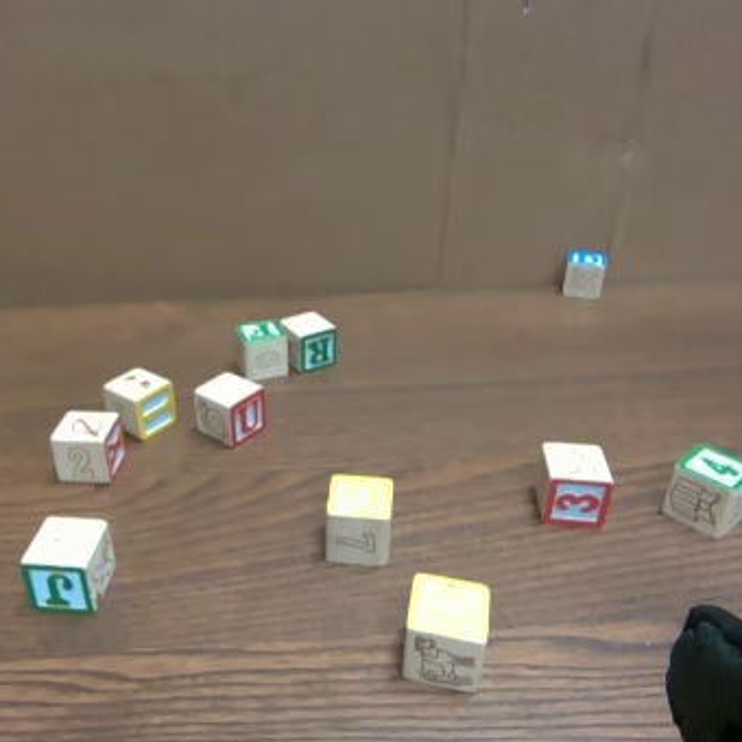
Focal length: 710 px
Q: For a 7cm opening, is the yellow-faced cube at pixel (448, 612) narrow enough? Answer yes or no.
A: Yes
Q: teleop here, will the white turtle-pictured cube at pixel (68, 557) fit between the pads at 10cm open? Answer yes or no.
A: Yes
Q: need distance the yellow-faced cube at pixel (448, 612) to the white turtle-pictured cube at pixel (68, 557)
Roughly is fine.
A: 16cm
